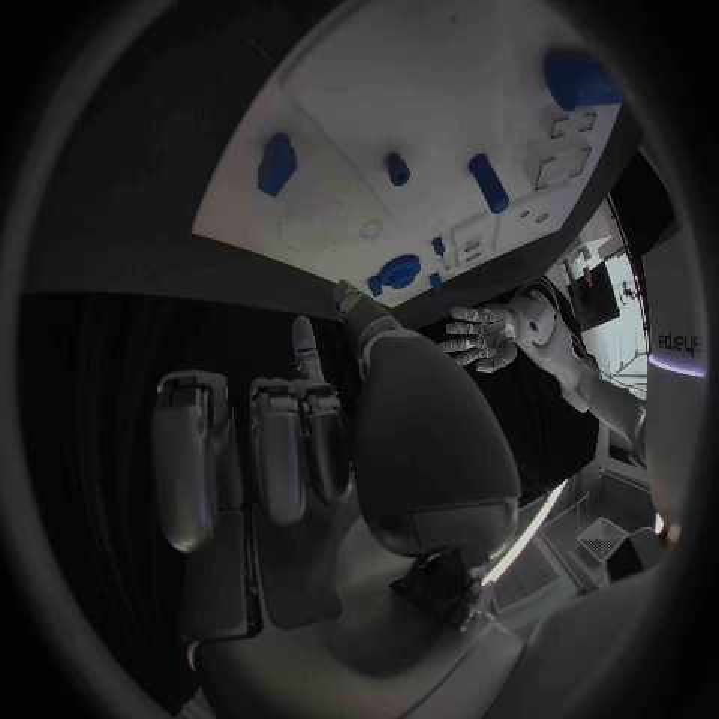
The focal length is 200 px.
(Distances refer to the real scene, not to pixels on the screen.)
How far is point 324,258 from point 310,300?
10.0 cm

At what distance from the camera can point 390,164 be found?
0.340ft

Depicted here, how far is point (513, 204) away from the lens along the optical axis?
172 millimetres

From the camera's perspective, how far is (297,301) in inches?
11.54

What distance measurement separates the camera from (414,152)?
0.333 ft

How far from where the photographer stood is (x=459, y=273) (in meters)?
0.350

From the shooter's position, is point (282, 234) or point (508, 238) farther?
point (508, 238)

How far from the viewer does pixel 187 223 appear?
0.360ft

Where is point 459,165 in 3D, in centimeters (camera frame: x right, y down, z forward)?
(7.9, -11.6, 11.3)

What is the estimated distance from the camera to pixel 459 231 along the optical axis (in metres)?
0.211

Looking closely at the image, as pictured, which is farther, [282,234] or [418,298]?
[418,298]

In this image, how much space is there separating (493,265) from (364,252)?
0.319 metres

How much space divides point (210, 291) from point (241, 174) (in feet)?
0.464

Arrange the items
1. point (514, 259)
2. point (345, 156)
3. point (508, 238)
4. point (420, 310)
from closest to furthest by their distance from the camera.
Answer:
point (345, 156) → point (508, 238) → point (514, 259) → point (420, 310)

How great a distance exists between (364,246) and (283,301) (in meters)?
0.140

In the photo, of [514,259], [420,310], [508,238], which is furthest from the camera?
[420,310]

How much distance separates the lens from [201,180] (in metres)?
0.088

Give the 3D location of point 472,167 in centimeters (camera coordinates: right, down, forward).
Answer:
(8.9, -11.5, 11.0)

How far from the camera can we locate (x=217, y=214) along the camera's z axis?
113 mm

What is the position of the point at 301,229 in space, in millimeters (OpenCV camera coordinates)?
(-46, -91, 161)

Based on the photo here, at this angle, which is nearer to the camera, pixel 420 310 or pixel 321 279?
pixel 321 279

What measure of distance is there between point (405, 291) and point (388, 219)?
20.0cm

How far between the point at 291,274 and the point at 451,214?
19.3cm
